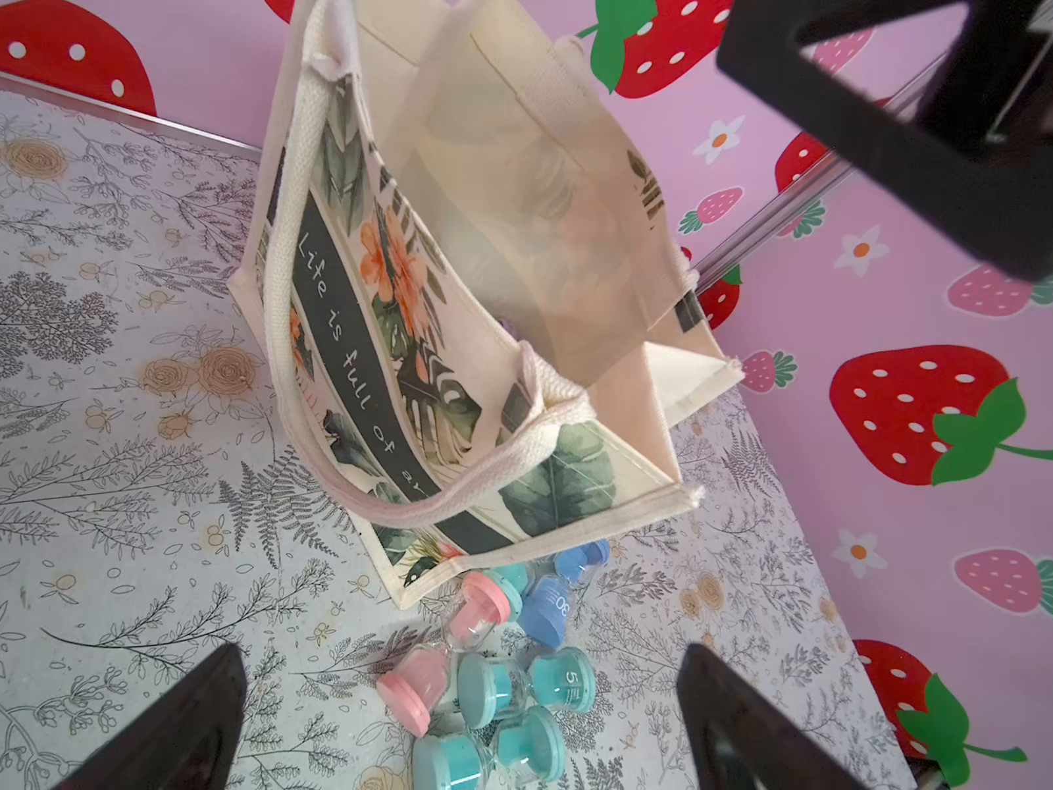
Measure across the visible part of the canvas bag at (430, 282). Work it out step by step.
Actual size ~ 22.6 cm
Opposite edges: (268, 356), (654, 182)
Size in the image = sqrt((654 - 268)**2 + (356 - 182)**2) = 423 px
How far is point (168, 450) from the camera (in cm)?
31.2
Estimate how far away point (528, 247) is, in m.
0.273
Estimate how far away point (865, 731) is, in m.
0.505
